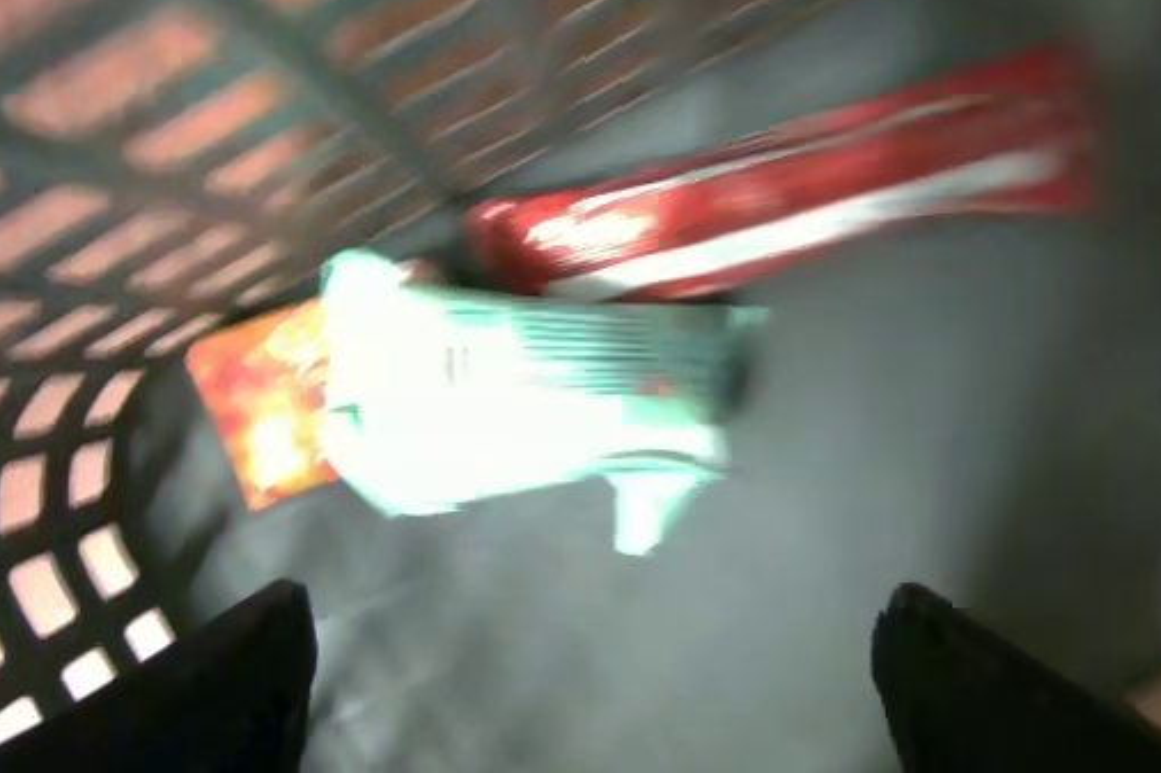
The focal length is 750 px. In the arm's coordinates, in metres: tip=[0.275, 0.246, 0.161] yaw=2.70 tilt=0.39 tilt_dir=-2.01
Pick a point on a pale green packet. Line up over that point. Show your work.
Pale green packet: at (517, 384)
Going straight down, the gripper lands at: (587, 465)
Offset right in the picture ≈ -0.019 m
Offset up in the picture ≈ 0.021 m
Picture right, in the arm's axes = (cos(yaw), sin(yaw)) = (cos(2.70), sin(2.70)) = (-0.904, 0.427)
Picture up, in the arm's axes = (-sin(yaw), cos(yaw)) = (-0.427, -0.904)
Move = offset right × picture right + offset up × picture up = -0.019 × (-0.904, 0.427) + 0.021 × (-0.427, -0.904) = (0.008, -0.027) m
New position = tip + move = (0.275, 0.246) + (0.008, -0.027) = (0.283, 0.219) m
Length of the move = √(0.008² + (-0.027)²) = 0.028 m
Lined up to begin with (within 0.02 m)? 0.028 ≥ 0.02, so no
